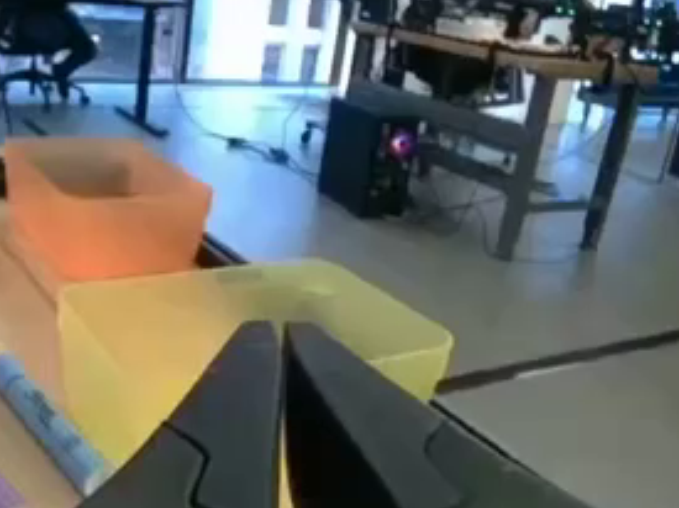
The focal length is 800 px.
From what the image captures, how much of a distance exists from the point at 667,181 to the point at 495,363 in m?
3.27

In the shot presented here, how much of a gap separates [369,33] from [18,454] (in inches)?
149.80

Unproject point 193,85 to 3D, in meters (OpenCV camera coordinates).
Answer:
(-0.990, -1.142, 5.328)

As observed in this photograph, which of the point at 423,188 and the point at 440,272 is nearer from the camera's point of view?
the point at 440,272

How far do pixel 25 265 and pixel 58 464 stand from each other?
0.26m

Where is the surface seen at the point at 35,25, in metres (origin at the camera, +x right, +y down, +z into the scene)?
(-1.618, -1.219, 4.071)

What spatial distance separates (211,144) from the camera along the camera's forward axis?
446.9 cm

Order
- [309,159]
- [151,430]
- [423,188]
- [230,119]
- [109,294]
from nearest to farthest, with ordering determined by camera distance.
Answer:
[151,430]
[109,294]
[423,188]
[309,159]
[230,119]

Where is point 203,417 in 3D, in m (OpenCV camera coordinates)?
(-0.013, 0.016, 0.076)

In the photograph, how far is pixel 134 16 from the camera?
4812 mm

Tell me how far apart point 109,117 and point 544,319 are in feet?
9.03

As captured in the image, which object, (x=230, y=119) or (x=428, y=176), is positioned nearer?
(x=428, y=176)

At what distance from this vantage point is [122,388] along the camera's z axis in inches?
13.55

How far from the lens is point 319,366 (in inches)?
3.57

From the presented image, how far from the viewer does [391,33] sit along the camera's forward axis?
376.4 centimetres

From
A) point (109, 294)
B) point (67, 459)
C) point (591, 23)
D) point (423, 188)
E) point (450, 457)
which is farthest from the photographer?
point (423, 188)

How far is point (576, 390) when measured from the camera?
2.44 m

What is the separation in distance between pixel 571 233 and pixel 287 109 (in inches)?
81.49

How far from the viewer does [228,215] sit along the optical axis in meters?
3.41

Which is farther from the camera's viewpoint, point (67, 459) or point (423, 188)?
point (423, 188)

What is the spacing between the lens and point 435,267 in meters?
3.23

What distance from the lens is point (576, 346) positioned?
274.0 cm

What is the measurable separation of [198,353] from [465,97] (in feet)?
11.40
